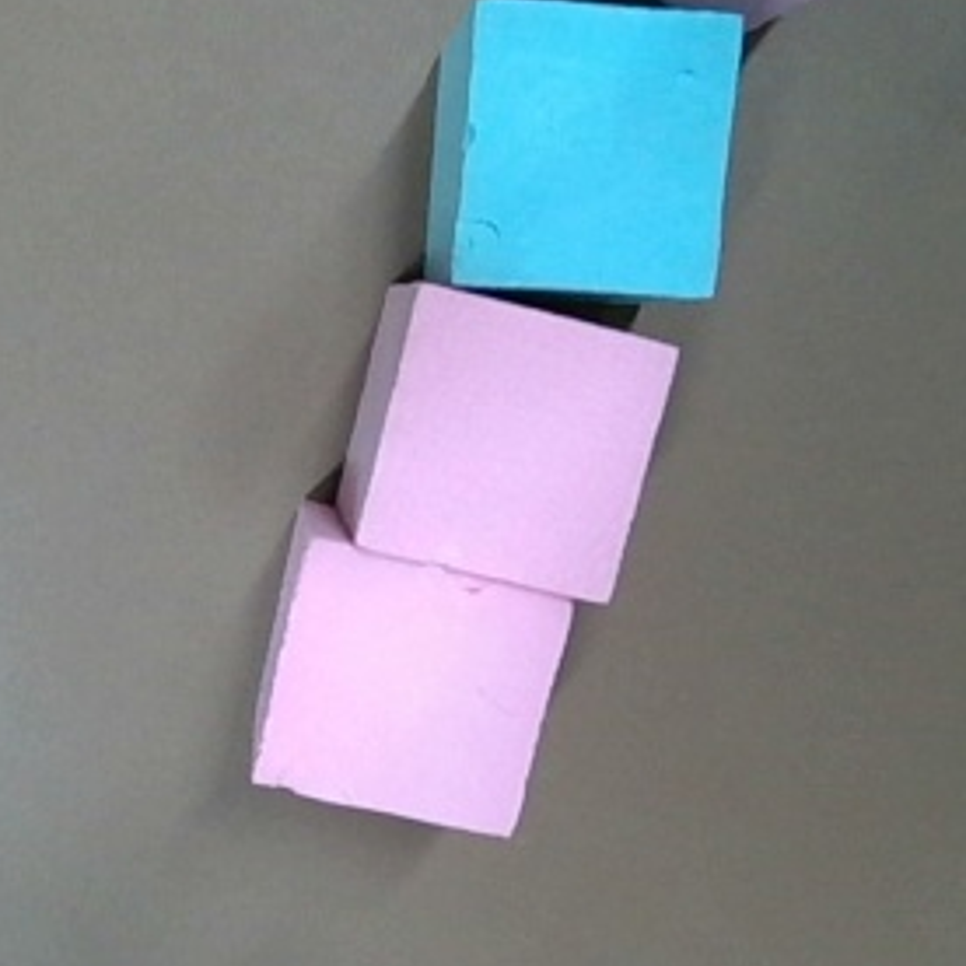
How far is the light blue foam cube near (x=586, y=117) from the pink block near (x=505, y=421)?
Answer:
About 68 millimetres.
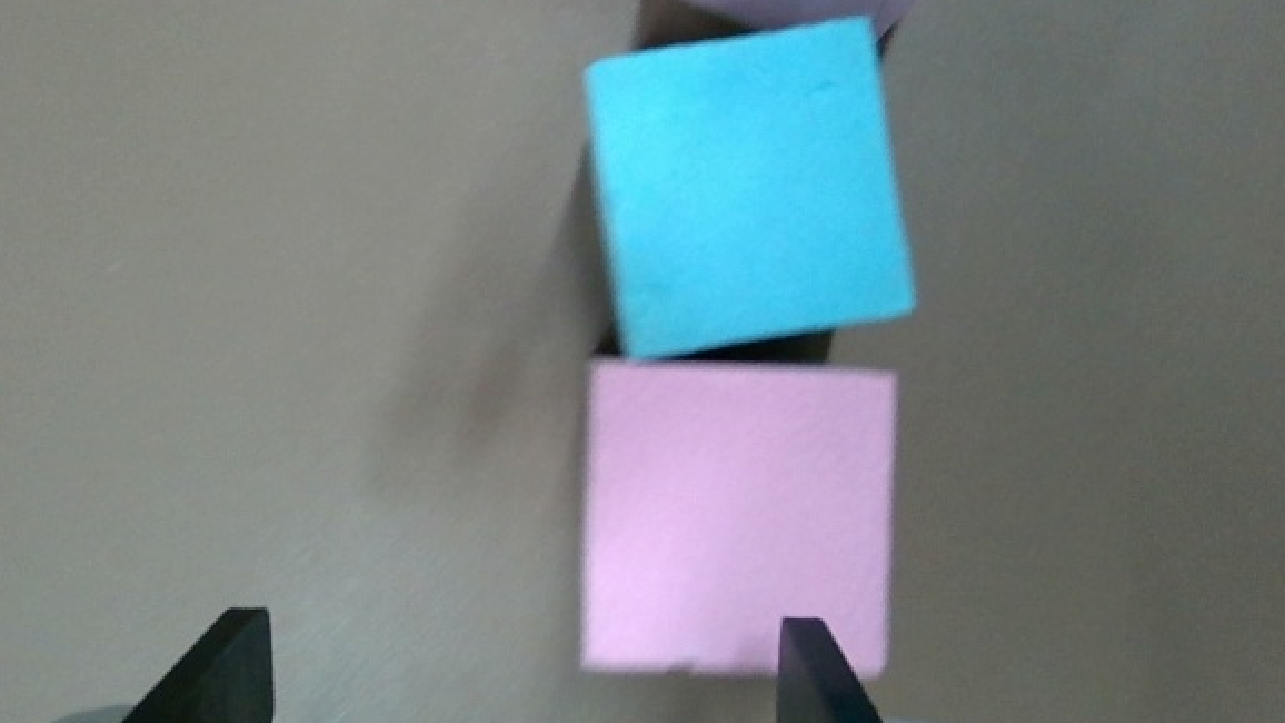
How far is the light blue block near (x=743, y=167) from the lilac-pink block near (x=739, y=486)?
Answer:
About 64 millimetres.
